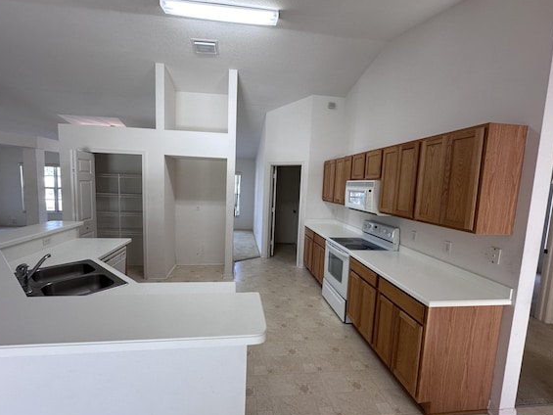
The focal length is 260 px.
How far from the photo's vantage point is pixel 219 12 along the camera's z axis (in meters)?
2.73

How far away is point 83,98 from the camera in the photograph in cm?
488

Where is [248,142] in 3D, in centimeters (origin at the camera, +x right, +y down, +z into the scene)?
(-82, -183, 729)

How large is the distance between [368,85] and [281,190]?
379 cm

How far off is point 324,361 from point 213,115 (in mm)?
4281

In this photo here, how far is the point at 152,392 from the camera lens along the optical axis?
3.46ft

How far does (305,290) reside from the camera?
4092 mm

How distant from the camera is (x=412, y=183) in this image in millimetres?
2436

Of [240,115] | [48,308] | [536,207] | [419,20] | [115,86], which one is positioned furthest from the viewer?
[240,115]

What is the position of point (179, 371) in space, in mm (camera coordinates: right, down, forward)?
(-410, 691, 1068)

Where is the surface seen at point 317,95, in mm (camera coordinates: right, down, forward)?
(751, -2074, 4846)

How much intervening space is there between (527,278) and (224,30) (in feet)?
12.7

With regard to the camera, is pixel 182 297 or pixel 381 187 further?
pixel 381 187

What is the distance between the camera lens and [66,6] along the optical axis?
9.18 feet

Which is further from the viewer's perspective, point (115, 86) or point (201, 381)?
point (115, 86)

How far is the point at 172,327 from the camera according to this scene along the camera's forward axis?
3.31 ft

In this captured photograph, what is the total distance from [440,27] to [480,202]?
76.3 inches

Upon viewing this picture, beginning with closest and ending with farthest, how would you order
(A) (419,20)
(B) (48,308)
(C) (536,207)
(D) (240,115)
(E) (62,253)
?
1. (B) (48,308)
2. (C) (536,207)
3. (E) (62,253)
4. (A) (419,20)
5. (D) (240,115)

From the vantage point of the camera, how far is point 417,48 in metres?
2.98

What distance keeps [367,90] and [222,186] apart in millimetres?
3005

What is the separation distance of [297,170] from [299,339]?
5.13 metres

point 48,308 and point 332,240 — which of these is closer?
point 48,308

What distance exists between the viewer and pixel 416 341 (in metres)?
1.89
